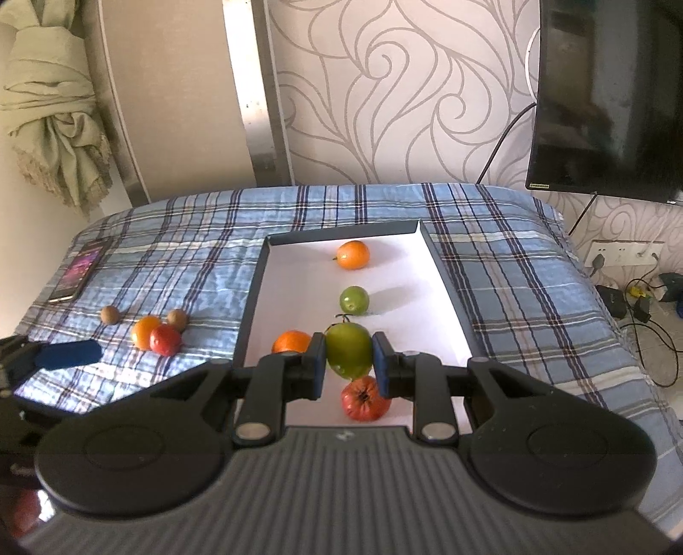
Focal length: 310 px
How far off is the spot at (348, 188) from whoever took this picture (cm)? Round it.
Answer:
Looks like 47 cm.
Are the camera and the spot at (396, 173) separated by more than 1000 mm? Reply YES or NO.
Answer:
NO
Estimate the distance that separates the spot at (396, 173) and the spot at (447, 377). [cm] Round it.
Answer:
It comes to 56 cm.
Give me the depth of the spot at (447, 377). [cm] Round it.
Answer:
Its depth is about 8 cm.
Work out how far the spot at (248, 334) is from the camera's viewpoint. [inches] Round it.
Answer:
It's about 10 in away.
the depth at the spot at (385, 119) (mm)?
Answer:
The camera is 536 mm from the spot at (385, 119).
